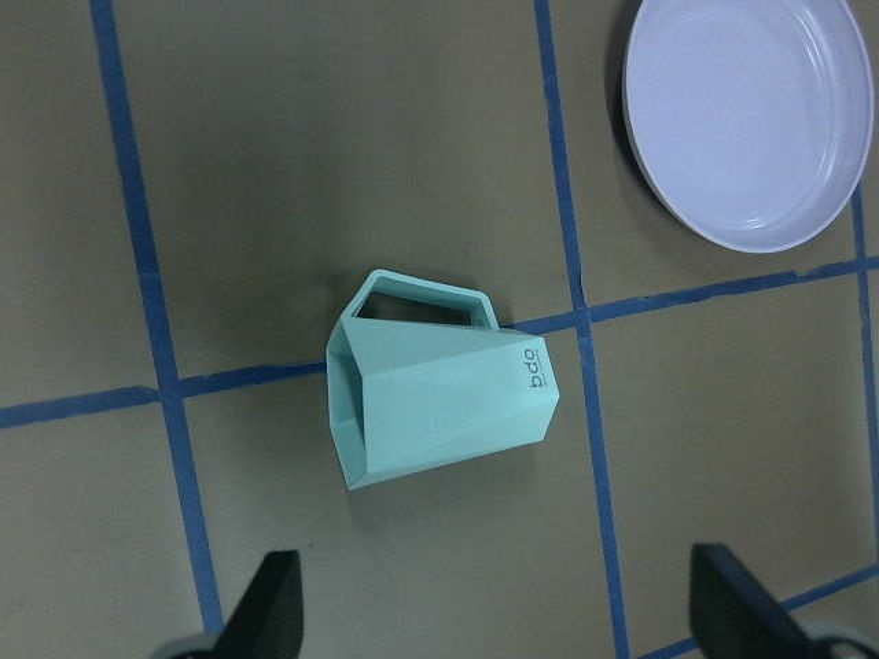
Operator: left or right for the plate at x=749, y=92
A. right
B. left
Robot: A
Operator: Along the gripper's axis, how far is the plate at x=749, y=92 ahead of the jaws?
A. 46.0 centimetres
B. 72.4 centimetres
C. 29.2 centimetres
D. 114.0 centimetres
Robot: C
